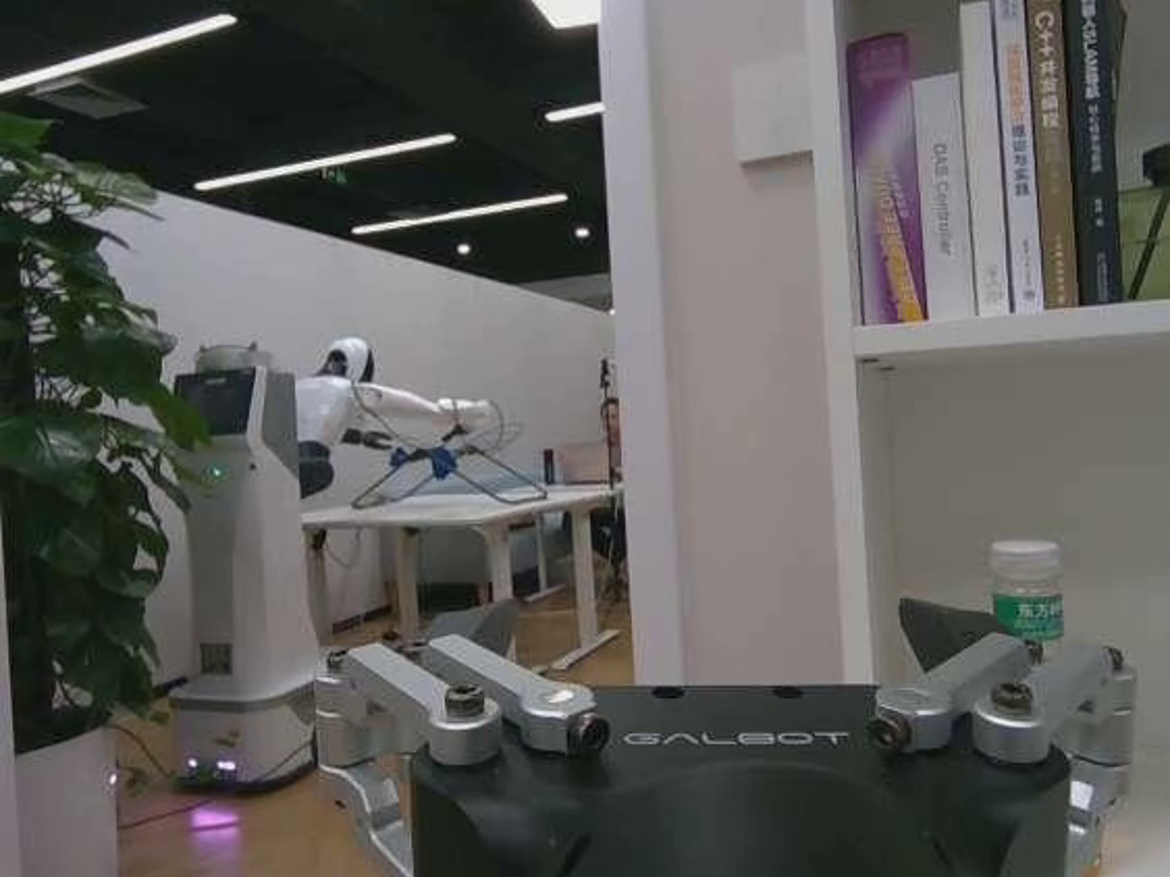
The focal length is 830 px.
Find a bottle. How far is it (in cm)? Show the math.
Pixel: (1027, 566)
Edges: (991, 598), (1059, 596)
Size in pixels = sqrt((1059 - 991)^2 + (598 - 596)^2) = 68 px
Actual size ≈ 3.9 cm
Depth = focal length * actual size / size in pixels = 830 * 3.9 / 68 = 47.6 cm
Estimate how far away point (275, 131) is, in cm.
686.2
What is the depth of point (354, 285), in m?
4.508
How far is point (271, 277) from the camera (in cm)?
406.1
